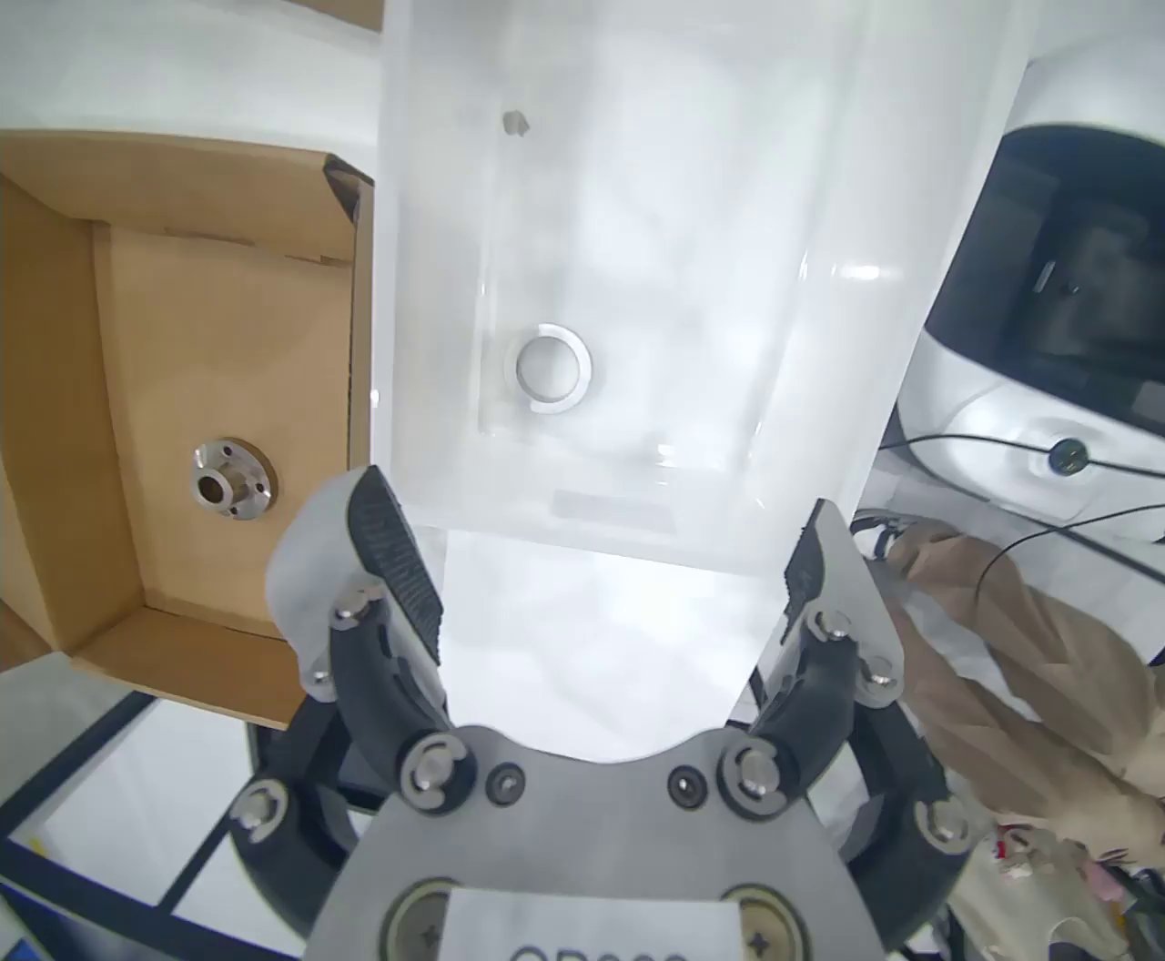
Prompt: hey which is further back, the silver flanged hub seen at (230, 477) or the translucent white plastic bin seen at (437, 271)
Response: The silver flanged hub

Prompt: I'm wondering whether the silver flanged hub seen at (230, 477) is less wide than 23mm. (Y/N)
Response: N

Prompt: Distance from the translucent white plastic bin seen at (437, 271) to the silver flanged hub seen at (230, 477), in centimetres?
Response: 19.1cm

